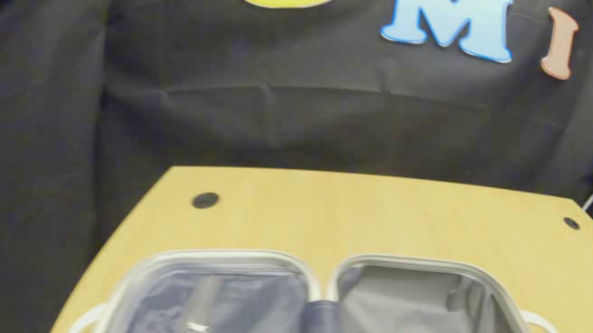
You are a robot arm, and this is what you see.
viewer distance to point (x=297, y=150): 36.2 in
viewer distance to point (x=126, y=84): 35.4 in
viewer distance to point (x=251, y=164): 37.5 in
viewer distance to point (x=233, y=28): 31.7 in
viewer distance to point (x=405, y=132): 33.8 in
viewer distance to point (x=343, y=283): 12.0 in
